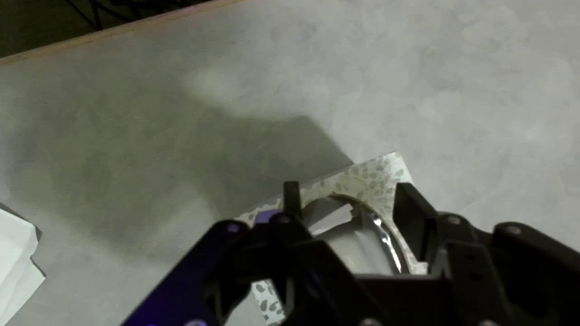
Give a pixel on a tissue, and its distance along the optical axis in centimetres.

column 13, row 256, 32.6 cm

